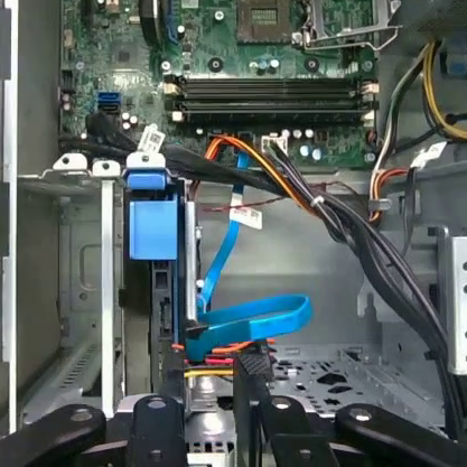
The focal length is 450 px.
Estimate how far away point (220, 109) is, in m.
0.328
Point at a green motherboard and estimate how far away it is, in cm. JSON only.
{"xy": [231, 18], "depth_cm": 34.7}
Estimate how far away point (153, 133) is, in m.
0.267
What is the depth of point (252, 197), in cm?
30.6
